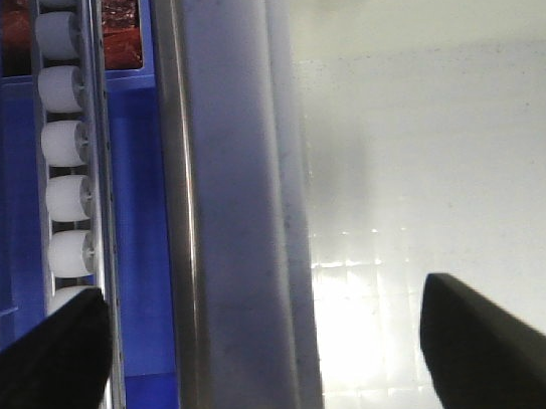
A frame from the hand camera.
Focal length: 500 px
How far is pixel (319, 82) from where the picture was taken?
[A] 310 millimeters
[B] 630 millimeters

A

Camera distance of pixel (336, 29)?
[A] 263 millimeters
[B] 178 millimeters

A

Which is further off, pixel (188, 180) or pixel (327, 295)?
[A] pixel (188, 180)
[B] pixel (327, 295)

B

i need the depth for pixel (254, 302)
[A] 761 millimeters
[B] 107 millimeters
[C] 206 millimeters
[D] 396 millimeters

B

